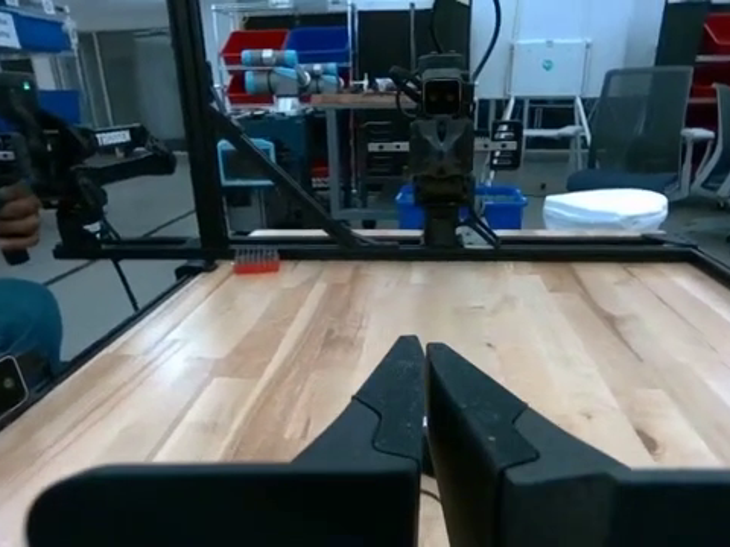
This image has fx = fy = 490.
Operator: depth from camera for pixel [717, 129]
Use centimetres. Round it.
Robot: 310
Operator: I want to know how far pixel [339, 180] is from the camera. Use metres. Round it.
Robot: 2.78
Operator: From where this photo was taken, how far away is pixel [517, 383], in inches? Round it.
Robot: 17
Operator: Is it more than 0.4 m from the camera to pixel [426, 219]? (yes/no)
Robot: Yes.
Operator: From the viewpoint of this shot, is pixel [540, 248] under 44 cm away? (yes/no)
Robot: No.
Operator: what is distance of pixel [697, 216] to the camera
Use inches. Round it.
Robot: 139
